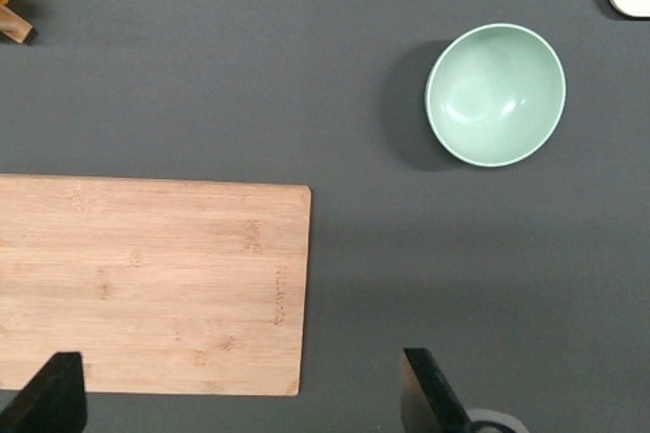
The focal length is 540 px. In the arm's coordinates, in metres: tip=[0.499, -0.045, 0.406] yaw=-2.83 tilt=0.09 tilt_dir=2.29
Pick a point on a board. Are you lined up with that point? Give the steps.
Board: pixel (150, 283)
Where the gripper would land: (255, 173)
Offset right in the image ≈ -0.116 m
Offset up in the image ≈ -0.114 m
Image right, in the arm's axes = (cos(yaw), sin(yaw)) = (cos(-2.83), sin(-2.83)) = (-0.952, -0.307)
Image up, in the arm's axes = (-sin(yaw), cos(yaw)) = (0.307, -0.952)
Move = offset right × image right + offset up × image up = -0.116 × (-0.952, -0.307) + (-0.114) × (0.307, -0.952) = (0.075, 0.144) m
Goal = tip + move = (0.499, -0.045) + (0.075, 0.144) = (0.574, 0.099) m
Distance to move = √(0.075² + 0.144²) = 0.162 m
Lined up (within 0.02 m)? 0.162 ≥ 0.02, so no
